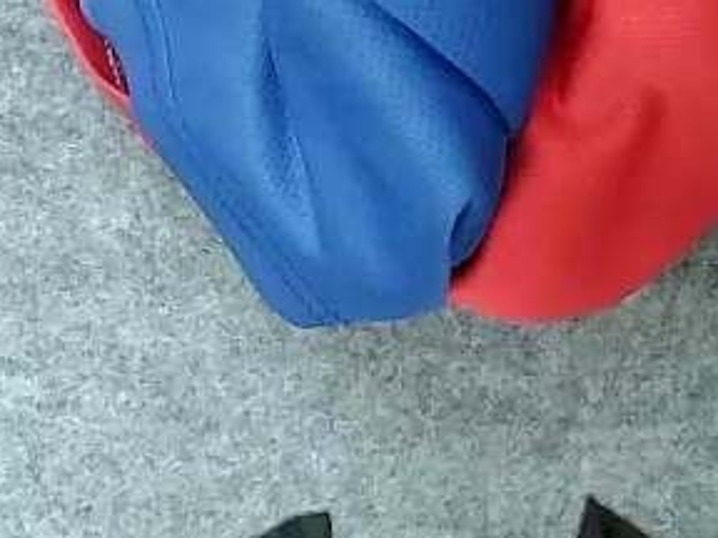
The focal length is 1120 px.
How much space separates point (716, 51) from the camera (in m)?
0.175

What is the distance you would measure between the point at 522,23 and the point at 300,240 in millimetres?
56

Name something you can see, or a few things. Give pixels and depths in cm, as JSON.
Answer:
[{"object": "red shirt", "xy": [676, 36], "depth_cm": 17.4}, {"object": "blue shirt", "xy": [330, 85], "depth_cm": 18.1}]

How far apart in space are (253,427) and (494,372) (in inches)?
2.19

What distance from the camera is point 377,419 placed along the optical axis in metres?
0.247

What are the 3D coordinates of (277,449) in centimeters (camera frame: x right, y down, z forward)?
(-1.8, 4.1, 25.1)

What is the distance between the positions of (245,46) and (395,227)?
0.045 m

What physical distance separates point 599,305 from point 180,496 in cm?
10.4

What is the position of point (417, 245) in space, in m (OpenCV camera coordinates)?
(0.009, -0.004, 0.181)

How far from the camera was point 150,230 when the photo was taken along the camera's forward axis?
252 millimetres

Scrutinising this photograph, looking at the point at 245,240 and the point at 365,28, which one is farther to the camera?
the point at 245,240

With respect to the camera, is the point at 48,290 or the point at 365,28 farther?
the point at 48,290

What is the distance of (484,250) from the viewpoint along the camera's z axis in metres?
0.201

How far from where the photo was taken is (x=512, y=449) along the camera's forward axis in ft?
0.799

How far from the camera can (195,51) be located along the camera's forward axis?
8.22 inches

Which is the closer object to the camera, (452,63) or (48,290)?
(452,63)

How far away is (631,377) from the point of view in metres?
0.239

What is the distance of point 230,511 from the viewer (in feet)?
0.831
